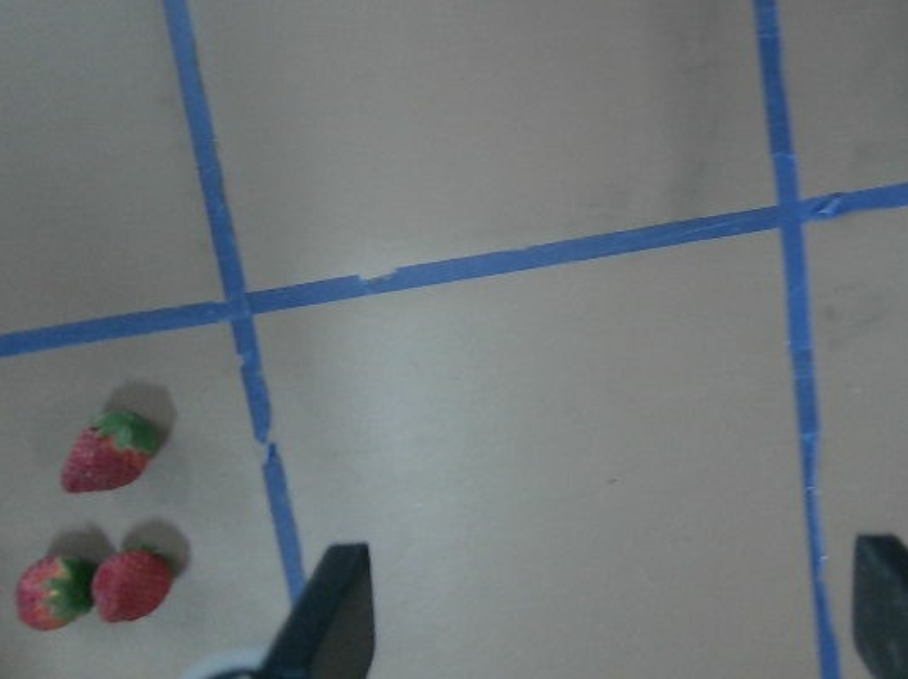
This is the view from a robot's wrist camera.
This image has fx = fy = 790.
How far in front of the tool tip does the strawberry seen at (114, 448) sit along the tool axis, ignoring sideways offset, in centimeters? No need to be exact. roughly 16 cm
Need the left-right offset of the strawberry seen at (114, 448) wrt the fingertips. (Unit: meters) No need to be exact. 0.19 m to the left
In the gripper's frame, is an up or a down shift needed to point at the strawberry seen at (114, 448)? down
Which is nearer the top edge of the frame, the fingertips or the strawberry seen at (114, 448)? the strawberry seen at (114, 448)
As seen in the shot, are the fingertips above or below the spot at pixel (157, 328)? below
